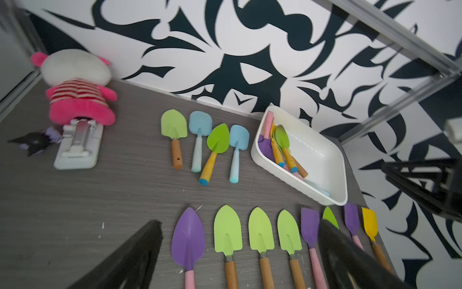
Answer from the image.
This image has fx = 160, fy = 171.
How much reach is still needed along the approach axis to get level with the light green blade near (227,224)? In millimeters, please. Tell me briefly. Around 209 mm forward.
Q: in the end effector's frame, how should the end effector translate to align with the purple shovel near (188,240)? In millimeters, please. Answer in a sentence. The offset is 103 mm to the left and 255 mm down.
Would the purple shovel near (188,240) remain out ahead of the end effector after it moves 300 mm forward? No.
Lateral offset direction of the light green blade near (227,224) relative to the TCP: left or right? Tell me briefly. Left, no doubt.
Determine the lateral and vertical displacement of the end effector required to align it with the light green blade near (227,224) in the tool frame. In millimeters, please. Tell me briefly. It's 22 mm to the left and 273 mm down.
